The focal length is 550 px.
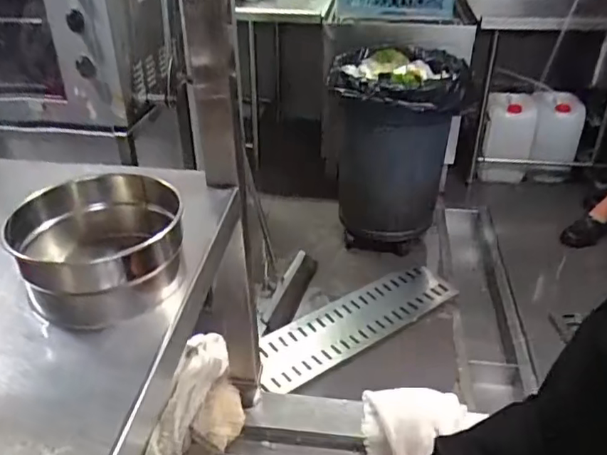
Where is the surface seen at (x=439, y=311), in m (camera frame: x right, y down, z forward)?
(0.524, 0.324, 2.132)

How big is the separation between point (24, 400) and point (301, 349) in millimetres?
1580

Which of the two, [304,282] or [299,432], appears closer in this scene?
[299,432]

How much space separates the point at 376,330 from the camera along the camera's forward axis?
1.95m

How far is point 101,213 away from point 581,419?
1.122 ft

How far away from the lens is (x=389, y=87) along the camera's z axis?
2009 mm

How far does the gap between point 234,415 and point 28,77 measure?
3.042ft

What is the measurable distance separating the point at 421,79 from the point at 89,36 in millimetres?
1236

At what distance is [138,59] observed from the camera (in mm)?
1358

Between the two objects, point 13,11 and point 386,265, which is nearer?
point 13,11

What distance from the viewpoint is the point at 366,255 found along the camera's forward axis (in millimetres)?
2272

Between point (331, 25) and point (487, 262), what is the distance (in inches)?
50.29

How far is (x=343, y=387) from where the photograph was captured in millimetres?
1877

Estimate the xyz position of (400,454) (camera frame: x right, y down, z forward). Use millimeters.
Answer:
(107, 248, 603)

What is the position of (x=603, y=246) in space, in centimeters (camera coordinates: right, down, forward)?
(136.2, 8.4, 251.6)

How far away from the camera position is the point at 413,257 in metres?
2.26

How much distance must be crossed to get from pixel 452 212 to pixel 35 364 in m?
2.46

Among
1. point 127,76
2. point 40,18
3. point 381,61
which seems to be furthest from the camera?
point 381,61

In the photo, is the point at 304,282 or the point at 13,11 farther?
the point at 304,282

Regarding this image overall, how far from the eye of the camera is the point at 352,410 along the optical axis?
65.1 cm

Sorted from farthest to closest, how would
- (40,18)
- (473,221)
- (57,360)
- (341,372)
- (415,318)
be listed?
(473,221) > (415,318) > (341,372) > (40,18) > (57,360)

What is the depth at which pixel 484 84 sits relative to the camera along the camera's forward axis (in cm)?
274.6

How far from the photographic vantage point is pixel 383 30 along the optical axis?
2.59 meters
